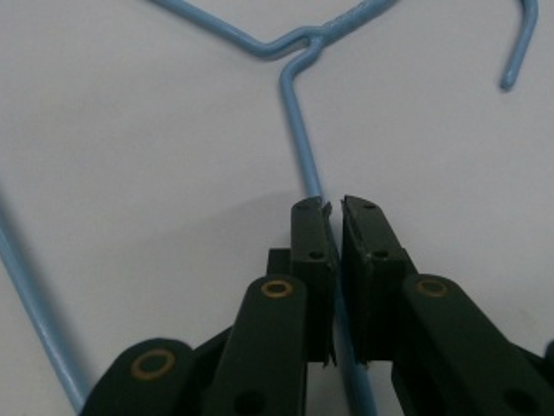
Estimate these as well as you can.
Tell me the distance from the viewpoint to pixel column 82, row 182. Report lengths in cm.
roughly 11.9 cm
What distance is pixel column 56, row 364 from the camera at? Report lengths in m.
roughly 0.103 m
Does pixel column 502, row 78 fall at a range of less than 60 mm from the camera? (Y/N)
N
